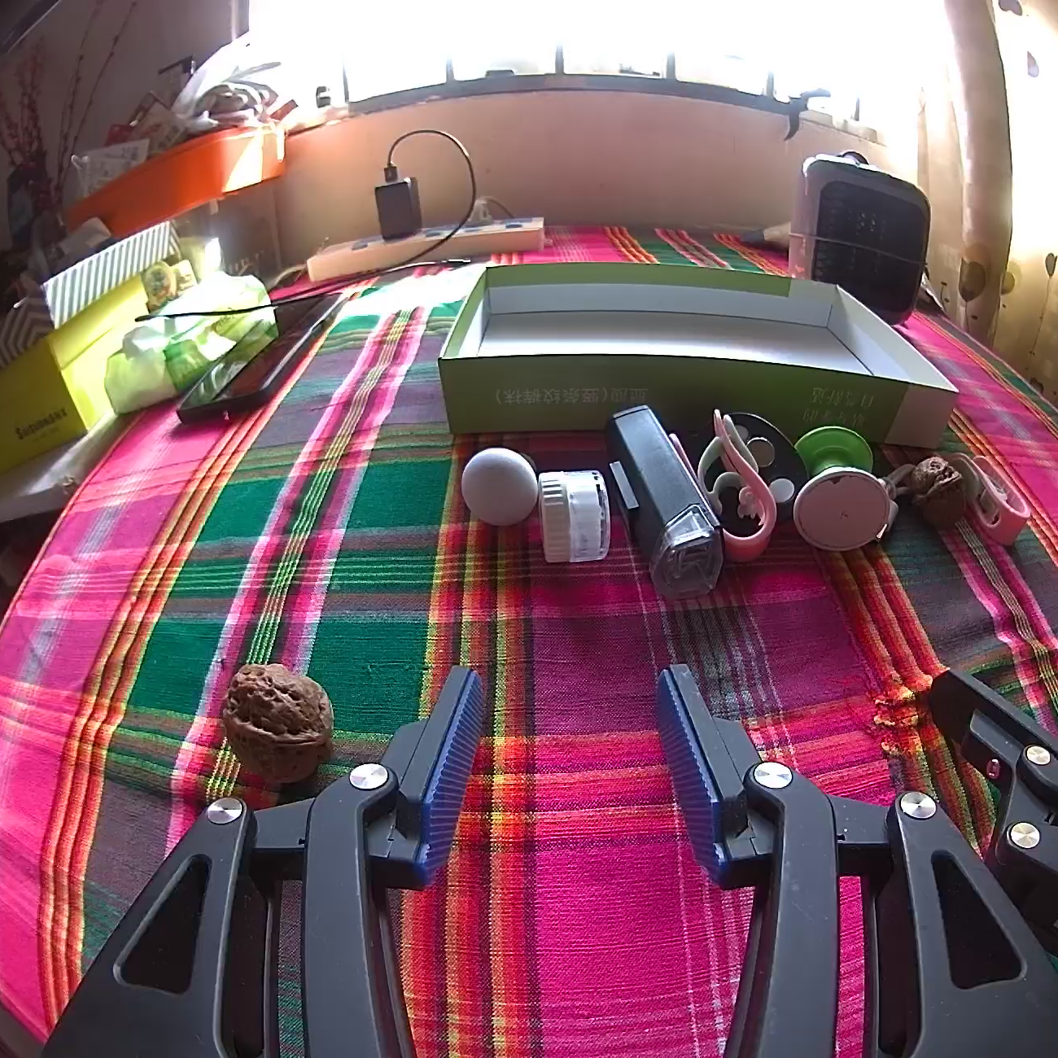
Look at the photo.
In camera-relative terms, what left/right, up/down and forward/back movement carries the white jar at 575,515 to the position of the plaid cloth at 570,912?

left by 0cm, then down by 9cm, then back by 5cm

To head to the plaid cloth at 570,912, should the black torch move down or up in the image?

down

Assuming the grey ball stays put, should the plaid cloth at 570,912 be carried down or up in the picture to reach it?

up

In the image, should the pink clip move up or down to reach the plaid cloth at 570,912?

down

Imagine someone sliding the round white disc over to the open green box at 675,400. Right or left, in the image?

left

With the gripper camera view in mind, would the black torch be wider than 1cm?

yes

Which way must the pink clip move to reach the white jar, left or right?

left

